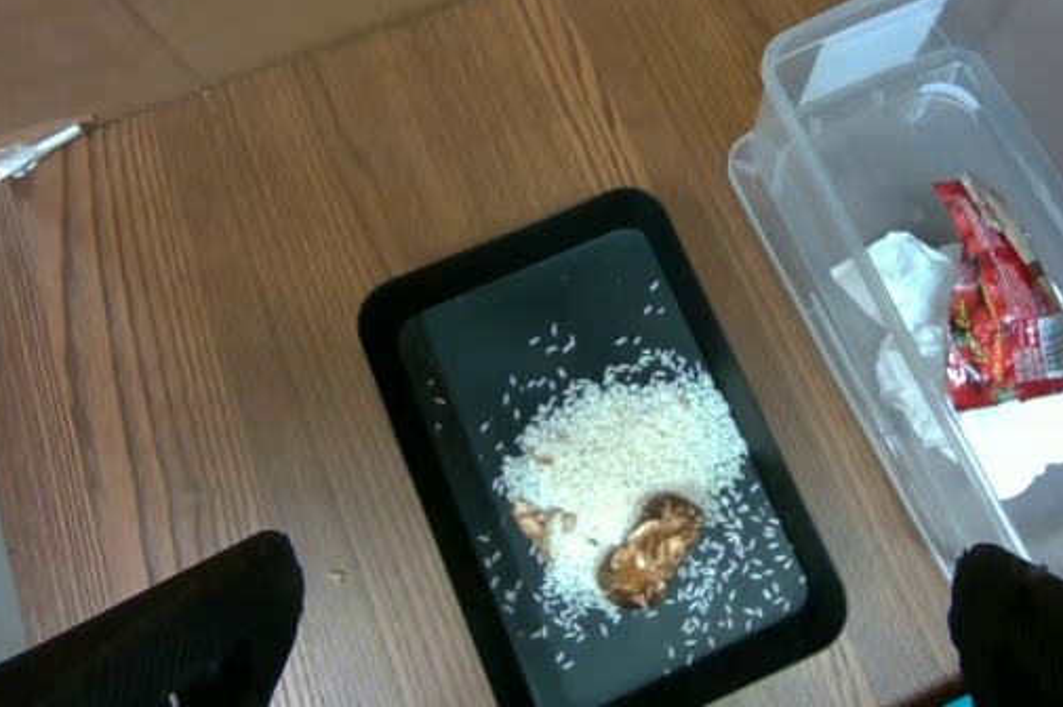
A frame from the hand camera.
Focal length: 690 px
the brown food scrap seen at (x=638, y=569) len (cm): 7.0
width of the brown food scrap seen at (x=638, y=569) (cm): 3.4
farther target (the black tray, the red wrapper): black tray
